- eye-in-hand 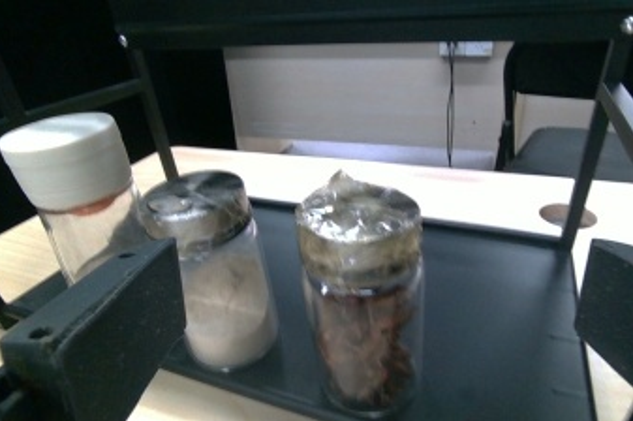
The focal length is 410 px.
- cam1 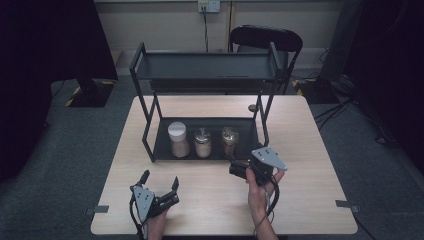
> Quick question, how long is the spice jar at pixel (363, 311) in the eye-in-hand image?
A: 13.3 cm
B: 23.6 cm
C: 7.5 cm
A
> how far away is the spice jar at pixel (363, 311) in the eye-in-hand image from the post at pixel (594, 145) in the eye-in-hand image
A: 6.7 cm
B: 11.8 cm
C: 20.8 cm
C
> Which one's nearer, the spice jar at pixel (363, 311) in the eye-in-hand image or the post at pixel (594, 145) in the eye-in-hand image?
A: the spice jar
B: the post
A
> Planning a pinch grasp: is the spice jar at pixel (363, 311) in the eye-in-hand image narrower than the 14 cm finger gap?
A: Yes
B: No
A
